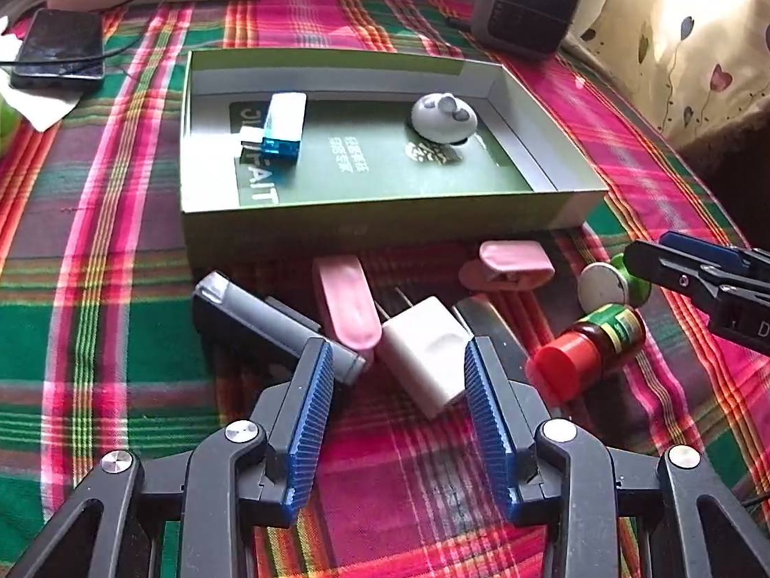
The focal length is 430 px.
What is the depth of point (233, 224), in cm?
16.2
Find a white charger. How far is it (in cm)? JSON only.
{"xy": [421, 348], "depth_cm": 15.7}
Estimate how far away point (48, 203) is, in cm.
17.1
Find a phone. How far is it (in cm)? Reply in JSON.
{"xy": [58, 34], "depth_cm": 23.9}
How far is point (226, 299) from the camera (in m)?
0.141
